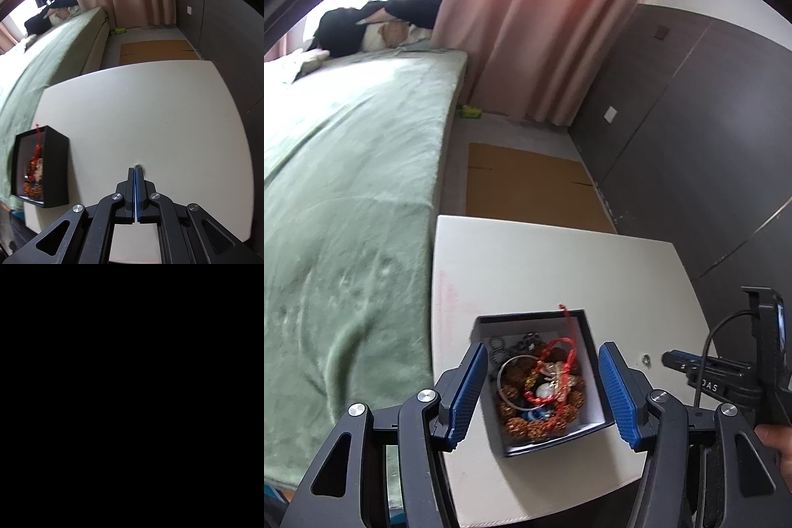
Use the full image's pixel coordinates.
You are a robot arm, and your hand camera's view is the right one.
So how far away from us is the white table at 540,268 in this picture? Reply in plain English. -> In camera coordinates, the white table at 540,268 has a depth of 0.318 m.
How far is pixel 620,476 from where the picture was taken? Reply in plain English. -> The camera is separated from pixel 620,476 by 0.186 m.
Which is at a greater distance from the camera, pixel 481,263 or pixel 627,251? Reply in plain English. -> Of the pair pixel 481,263 and pixel 627,251, the one farther out is pixel 627,251.
